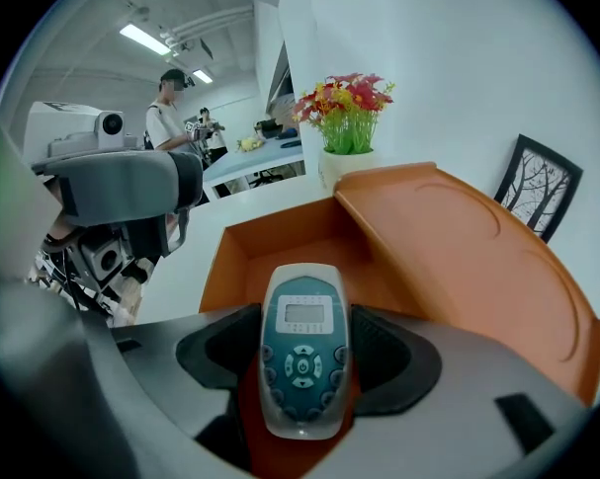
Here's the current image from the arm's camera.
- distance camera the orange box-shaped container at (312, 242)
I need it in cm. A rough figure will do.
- 18 cm.
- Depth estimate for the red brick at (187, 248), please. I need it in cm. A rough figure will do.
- Not in frame.
